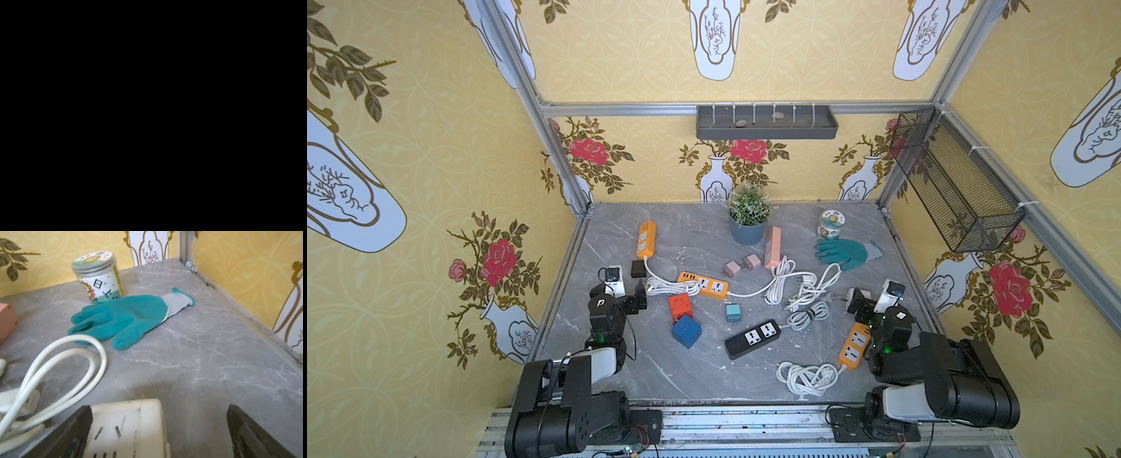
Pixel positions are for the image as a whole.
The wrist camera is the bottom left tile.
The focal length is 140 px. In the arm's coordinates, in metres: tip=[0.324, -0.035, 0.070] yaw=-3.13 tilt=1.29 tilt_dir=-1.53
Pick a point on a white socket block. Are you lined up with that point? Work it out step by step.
White socket block: at (127, 425)
Where the gripper would land if lowered straight down: (158, 418)
Offset right in the image ≈ -0.022 m
Offset up in the image ≈ -0.004 m
Image right, in the arm's axes = (cos(yaw), sin(yaw)) = (cos(-3.13), sin(-3.13)) = (-1.000, -0.012)
Image up, in the arm's axes = (-sin(yaw), cos(yaw)) = (0.012, -1.000)
Move = offset right × image right + offset up × image up = -0.022 × (-1.000, -0.012) + (-0.004) × (0.012, -1.000) = (0.022, 0.004) m
Goal = tip + move = (0.324, -0.035) + (0.022, 0.004) = (0.346, -0.031) m
Distance to move = √(0.022² + 0.004²) = 0.022 m
Lined up (within 0.02 m)? 0.022 ≥ 0.02, so no
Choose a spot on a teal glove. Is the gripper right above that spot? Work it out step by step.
Teal glove: at (124, 318)
Where the gripper would land if lowered straight down: (158, 418)
Offset right in the image ≈ -0.060 m
Offset up in the image ≈ 0.162 m
Image right, in the arm's axes = (cos(yaw), sin(yaw)) = (cos(-3.13), sin(-3.13)) = (-1.000, -0.012)
Image up, in the arm's axes = (-sin(yaw), cos(yaw)) = (0.012, -1.000)
Move = offset right × image right + offset up × image up = -0.060 × (-1.000, -0.012) + 0.162 × (0.012, -1.000) = (0.062, -0.161) m
Goal = tip + move = (0.324, -0.035) + (0.062, -0.161) = (0.386, -0.196) m
Distance to move = √(0.062² + (-0.161)²) = 0.173 m
Lined up (within 0.02 m)? 0.173 ≥ 0.02, so no
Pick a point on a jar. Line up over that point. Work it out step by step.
Jar: at (98, 276)
Where the gripper would land if lowered straight down: (158, 418)
Offset right in the image ≈ -0.107 m
Offset up in the image ≈ 0.223 m
Image right, in the arm's axes = (cos(yaw), sin(yaw)) = (cos(-3.13), sin(-3.13)) = (-1.000, -0.012)
Image up, in the arm's axes = (-sin(yaw), cos(yaw)) = (0.012, -1.000)
Move = offset right × image right + offset up × image up = -0.107 × (-1.000, -0.012) + 0.223 × (0.012, -1.000) = (0.110, -0.222) m
Goal = tip + move = (0.324, -0.035) + (0.110, -0.222) = (0.434, -0.257) m
Distance to move = √(0.110² + (-0.222)²) = 0.248 m
Lined up to begin with (within 0.02 m)? 0.248 ≥ 0.02, so no
